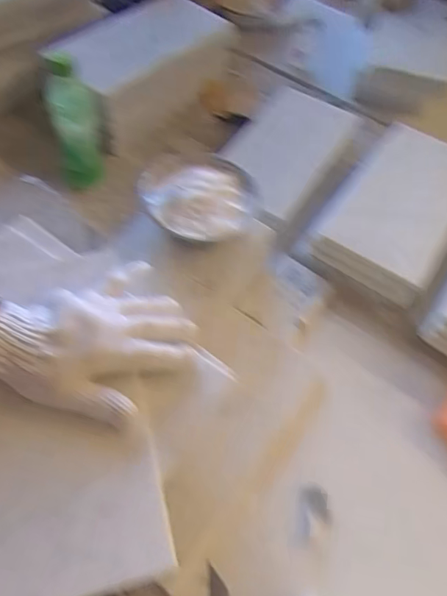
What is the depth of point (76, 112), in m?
0.69
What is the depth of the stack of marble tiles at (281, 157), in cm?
89.6
